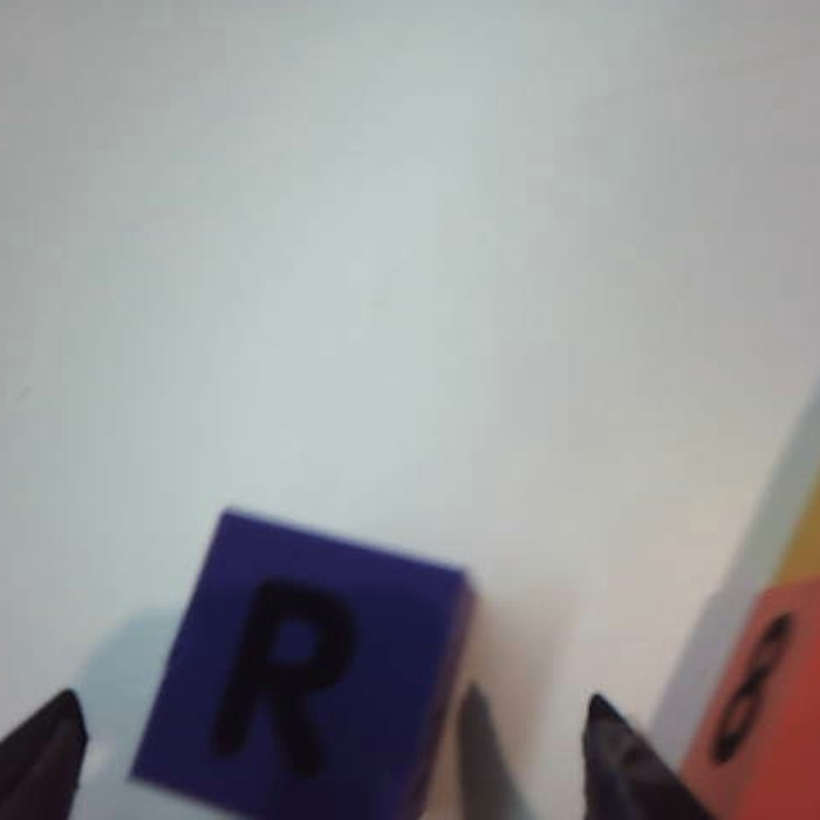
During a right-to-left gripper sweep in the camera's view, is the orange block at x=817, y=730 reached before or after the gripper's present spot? before
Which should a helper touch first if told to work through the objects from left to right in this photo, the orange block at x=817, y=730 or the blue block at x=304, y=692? the blue block
